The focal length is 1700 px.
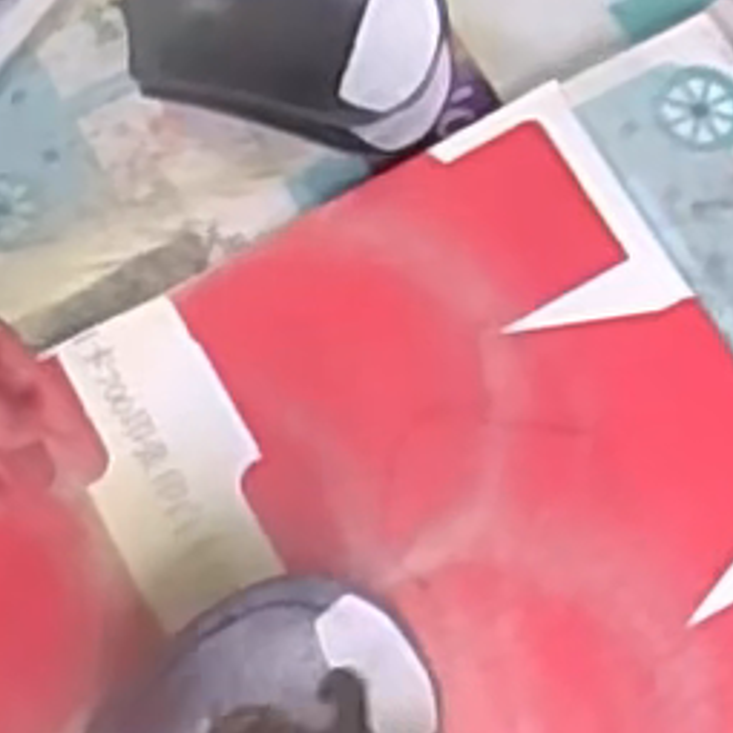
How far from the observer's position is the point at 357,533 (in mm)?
706

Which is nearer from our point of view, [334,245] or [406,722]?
[406,722]

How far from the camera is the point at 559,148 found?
765mm

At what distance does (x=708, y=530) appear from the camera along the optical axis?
0.699 m

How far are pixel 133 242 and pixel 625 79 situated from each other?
234 millimetres

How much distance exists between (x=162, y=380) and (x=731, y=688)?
0.890 feet

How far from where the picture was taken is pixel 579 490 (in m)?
0.708

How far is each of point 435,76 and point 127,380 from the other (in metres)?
0.195

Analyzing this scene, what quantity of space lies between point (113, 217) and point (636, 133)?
0.239 metres

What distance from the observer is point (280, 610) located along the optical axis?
25.73 inches

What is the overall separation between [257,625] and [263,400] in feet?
0.396

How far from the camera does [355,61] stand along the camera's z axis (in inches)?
29.84

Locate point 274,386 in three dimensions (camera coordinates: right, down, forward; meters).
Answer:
(-0.040, 0.009, 0.735)

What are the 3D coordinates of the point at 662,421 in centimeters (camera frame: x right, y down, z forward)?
(12.4, 2.3, 71.7)

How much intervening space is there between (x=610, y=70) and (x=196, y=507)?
27.5 centimetres

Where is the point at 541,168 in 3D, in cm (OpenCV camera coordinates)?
(7.8, -8.8, 76.4)

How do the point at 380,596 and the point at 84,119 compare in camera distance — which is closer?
the point at 380,596

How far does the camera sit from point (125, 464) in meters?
0.727

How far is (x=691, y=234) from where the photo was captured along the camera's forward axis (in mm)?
753

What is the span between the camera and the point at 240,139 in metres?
0.778
